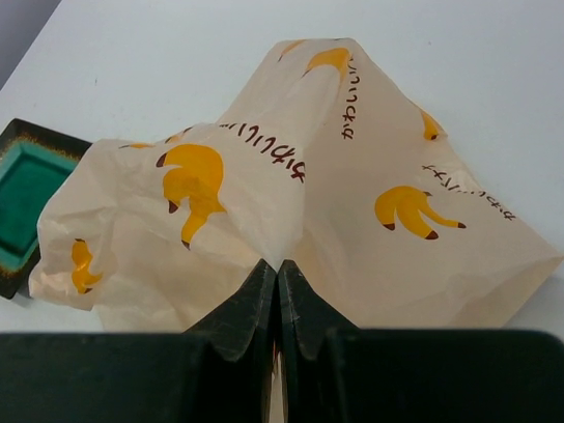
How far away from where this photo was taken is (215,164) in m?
0.164

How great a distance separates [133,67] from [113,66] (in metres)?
0.038

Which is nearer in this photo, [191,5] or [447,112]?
[447,112]

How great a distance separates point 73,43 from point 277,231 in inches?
26.73

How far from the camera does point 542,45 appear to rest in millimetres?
434

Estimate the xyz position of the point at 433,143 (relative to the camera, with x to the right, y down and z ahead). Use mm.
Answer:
(144, -64, 388)

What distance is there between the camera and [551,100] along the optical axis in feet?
1.324

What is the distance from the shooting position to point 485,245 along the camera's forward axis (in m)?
0.338

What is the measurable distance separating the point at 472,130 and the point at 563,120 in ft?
0.266

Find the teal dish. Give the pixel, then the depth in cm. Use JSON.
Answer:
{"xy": [12, 193], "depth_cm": 52.2}

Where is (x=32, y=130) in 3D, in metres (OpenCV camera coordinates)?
(-0.346, -0.113, 0.557)

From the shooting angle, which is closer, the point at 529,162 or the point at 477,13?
the point at 529,162

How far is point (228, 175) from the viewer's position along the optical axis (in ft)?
0.522

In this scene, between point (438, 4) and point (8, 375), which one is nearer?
point (8, 375)

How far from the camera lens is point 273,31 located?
0.545 meters

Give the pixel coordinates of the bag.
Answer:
(363, 170)

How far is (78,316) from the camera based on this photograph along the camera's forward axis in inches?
16.86

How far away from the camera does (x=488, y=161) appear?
0.392m

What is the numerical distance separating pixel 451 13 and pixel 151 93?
1.284 ft
